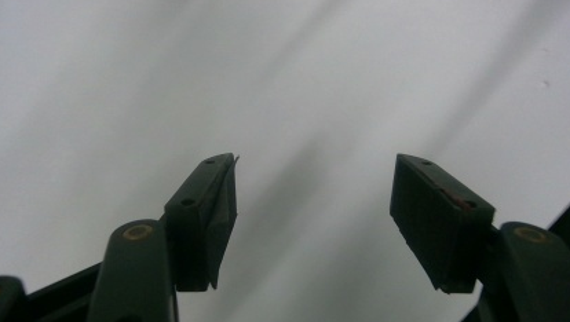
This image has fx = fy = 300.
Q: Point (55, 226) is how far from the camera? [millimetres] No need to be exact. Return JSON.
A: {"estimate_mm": 151}
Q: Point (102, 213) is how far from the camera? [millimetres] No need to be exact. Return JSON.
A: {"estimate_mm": 151}
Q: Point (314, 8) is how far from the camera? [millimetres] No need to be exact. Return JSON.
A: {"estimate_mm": 140}
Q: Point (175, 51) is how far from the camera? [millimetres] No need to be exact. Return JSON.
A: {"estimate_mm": 141}
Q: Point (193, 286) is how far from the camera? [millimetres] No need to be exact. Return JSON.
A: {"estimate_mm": 72}
